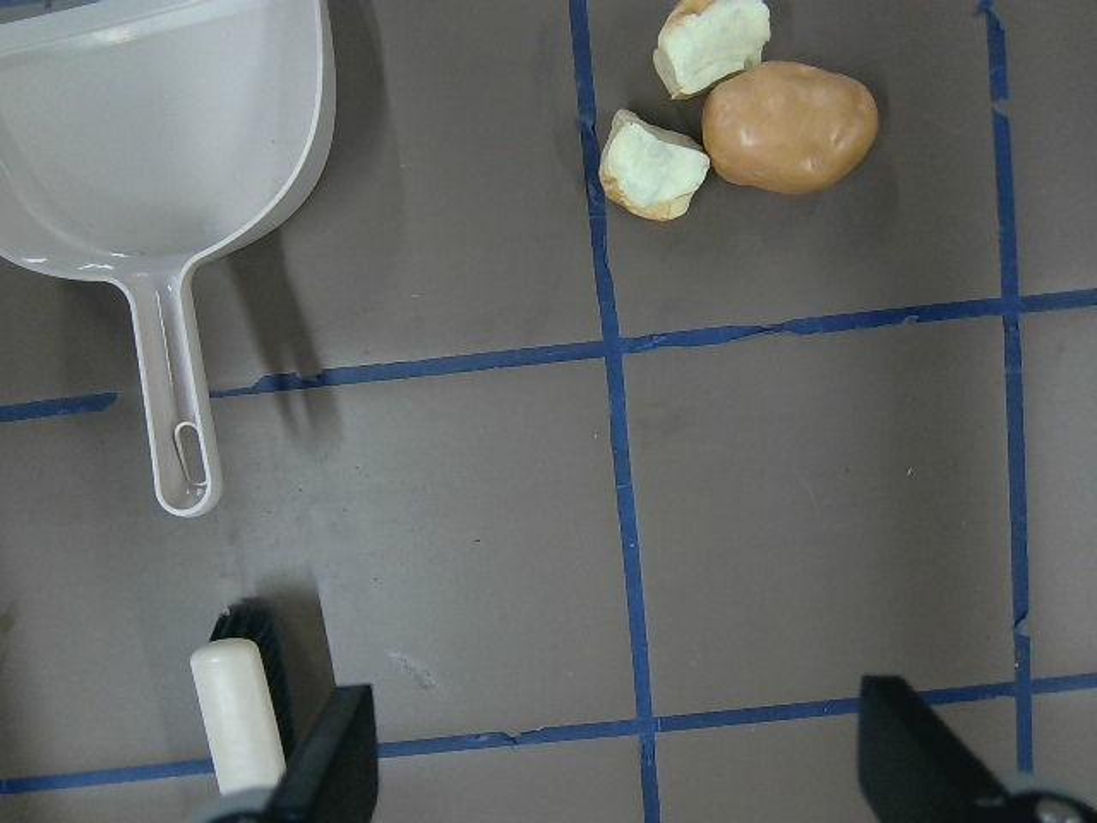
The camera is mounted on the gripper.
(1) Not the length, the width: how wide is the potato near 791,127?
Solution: Maybe 92 millimetres.
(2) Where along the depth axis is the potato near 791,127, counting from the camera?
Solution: Somewhere near 423 millimetres.
